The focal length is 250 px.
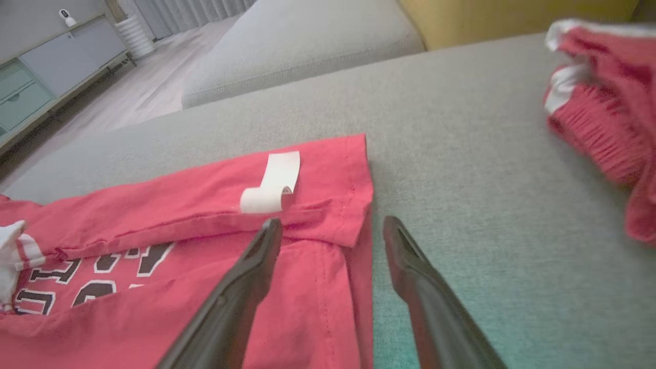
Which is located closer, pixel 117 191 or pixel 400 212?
pixel 400 212

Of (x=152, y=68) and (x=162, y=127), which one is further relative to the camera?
(x=152, y=68)

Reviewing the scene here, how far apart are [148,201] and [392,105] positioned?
0.23 m

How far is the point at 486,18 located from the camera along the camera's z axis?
38.6cm

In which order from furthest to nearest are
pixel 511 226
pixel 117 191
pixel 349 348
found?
pixel 117 191, pixel 511 226, pixel 349 348

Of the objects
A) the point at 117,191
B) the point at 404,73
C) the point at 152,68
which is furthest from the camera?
the point at 152,68

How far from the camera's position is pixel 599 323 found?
0.10 m

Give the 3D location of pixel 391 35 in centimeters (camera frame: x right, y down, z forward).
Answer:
(12.5, -33.4, 49.1)

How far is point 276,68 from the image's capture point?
0.51 meters

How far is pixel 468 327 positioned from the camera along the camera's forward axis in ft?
0.20

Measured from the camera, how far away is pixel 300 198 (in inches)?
6.19

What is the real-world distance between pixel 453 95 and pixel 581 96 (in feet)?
0.33

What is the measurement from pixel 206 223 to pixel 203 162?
0.361 feet

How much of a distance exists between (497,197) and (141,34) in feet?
12.33

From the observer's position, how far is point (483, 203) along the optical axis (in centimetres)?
15.1

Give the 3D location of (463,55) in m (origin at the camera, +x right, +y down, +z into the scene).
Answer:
(0.158, -0.176, 0.291)

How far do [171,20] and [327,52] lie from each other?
3922mm

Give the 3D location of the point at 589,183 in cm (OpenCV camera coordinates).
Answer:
(15.5, -1.3, 14.4)

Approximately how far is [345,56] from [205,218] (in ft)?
1.49

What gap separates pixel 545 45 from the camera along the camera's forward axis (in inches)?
10.67

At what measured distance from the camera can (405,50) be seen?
1.605 feet

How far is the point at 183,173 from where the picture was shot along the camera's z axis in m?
0.21

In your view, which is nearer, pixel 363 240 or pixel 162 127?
pixel 363 240
